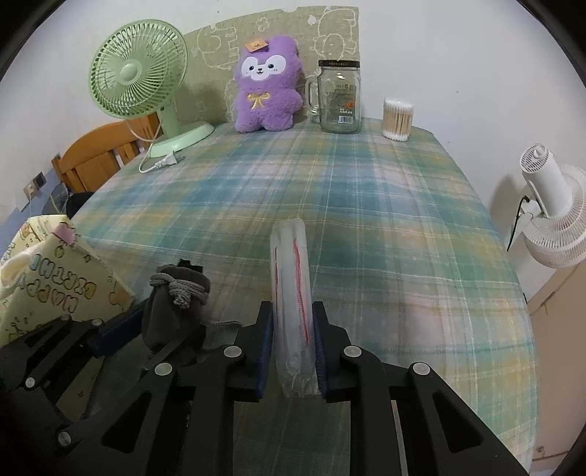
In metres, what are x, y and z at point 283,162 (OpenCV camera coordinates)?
(-0.011, -0.125, 0.295)

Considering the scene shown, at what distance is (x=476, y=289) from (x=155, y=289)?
0.237 meters

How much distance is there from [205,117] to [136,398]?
630 mm

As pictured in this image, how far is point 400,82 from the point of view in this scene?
336mm

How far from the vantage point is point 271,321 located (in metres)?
0.105

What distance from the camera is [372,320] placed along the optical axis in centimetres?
13.7

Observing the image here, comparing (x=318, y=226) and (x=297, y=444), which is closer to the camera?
(x=297, y=444)

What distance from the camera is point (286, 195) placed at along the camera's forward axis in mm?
238

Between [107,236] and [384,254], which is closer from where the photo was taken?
[384,254]

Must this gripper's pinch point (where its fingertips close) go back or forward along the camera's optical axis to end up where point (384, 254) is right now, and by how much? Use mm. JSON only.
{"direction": "forward", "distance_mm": 43}

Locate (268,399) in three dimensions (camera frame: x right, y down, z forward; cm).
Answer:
(-1.3, 8.5, 11.0)

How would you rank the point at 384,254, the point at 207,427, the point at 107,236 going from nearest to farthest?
1. the point at 207,427
2. the point at 384,254
3. the point at 107,236

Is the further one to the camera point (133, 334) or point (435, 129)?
point (435, 129)

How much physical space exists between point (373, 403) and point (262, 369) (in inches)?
1.62

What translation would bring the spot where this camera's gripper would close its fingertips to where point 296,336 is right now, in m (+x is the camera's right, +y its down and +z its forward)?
(0.002, 0.005, -0.023)

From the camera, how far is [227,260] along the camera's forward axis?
0.184m

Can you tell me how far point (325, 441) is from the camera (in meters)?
0.090

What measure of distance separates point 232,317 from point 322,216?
0.121 m

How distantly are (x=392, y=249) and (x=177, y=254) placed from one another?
0.193 meters

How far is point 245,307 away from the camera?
0.503ft

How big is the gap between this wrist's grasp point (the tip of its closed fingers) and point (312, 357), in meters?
0.032

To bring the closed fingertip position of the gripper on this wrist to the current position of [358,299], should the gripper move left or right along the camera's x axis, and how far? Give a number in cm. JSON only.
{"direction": "right", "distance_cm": 4.5}

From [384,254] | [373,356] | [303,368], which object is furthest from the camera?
[384,254]

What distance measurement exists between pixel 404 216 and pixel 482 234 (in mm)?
96

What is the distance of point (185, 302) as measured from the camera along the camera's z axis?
11.6 cm

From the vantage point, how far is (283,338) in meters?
0.107

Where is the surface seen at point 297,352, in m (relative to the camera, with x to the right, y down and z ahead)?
(0.003, 0.049, 0.104)
